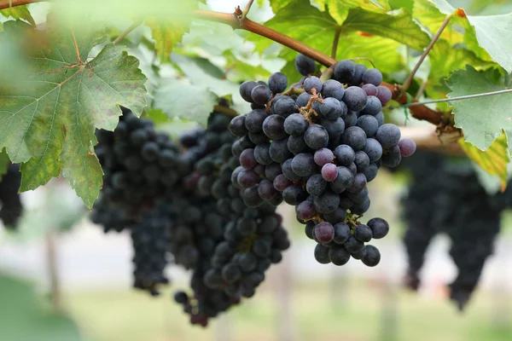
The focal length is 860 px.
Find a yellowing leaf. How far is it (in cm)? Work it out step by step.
Location: (491, 158)
Edges: (461, 138), (507, 171)
Apparent size = sqrt((507 - 461)**2 + (171 - 138)**2) = 57 px
Real size ~ 5.5 cm
Depth = focal length * real size / apparent size = 860 * 5.5 / 57 = 83.0 cm
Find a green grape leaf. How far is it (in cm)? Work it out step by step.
Location: (388, 26)
Edges: (348, 16), (429, 38)
Apparent size = sqrt((429 - 348)**2 + (38 - 16)**2) = 84 px
Real size ~ 7.1 cm
Depth = focal length * real size / apparent size = 860 * 7.1 / 84 = 72.7 cm
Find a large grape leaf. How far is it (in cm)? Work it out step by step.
Location: (184, 101)
Edges: (155, 94), (212, 108)
Apparent size = sqrt((212 - 155)**2 + (108 - 94)**2) = 59 px
Real size ~ 5.6 cm
Depth = focal length * real size / apparent size = 860 * 5.6 / 59 = 81.6 cm
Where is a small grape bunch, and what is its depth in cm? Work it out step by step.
Location: (320, 152)
Edges: (298, 56), (366, 264)
Apparent size = sqrt((366 - 298)**2 + (264 - 56)**2) = 219 px
Real size ~ 15.8 cm
Depth = focal length * real size / apparent size = 860 * 15.8 / 219 = 62.0 cm
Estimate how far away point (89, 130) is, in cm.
62.3
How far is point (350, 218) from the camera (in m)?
0.619
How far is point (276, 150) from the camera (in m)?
0.620
